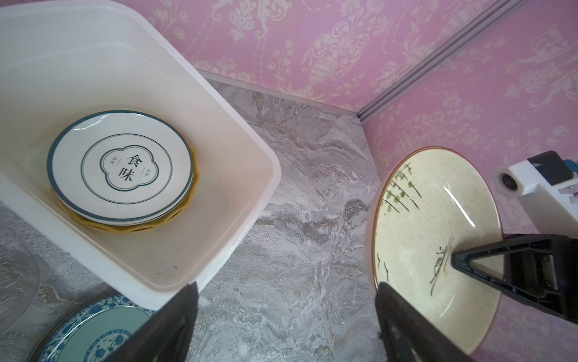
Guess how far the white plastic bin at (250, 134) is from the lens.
Approximately 309 mm.

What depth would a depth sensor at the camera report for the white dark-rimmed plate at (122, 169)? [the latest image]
Approximately 322 mm.

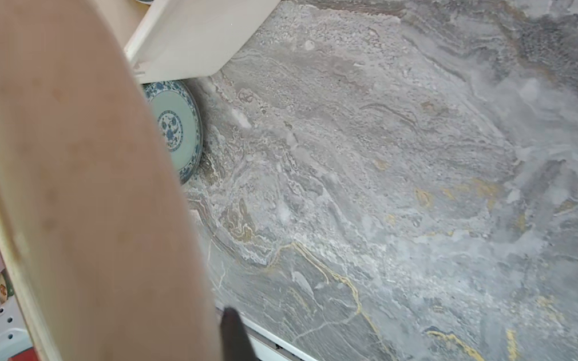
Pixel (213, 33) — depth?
Approximately 354 mm.

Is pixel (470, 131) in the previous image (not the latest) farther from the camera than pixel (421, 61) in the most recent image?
Yes.

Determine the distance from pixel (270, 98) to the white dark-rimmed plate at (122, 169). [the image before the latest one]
Approximately 427 mm.

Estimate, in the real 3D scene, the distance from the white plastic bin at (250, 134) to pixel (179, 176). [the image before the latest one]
Approximately 150 mm.

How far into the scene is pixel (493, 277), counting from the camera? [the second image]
Approximately 368 mm.

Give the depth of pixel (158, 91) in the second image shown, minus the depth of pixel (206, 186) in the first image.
88 mm.

